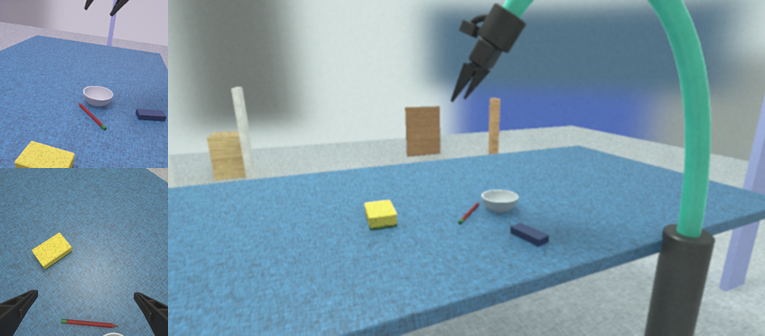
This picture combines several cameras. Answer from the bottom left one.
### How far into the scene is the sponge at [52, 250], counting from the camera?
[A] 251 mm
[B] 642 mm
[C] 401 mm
[C] 401 mm

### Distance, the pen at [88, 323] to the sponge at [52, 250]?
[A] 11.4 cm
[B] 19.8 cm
[B] 19.8 cm

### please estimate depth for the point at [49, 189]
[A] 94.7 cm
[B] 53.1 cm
[B] 53.1 cm

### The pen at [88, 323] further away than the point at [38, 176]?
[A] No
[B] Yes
[A] No

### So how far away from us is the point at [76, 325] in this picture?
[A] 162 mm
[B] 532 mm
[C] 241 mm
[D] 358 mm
[D] 358 mm

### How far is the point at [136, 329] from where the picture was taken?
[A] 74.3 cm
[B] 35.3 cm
[B] 35.3 cm

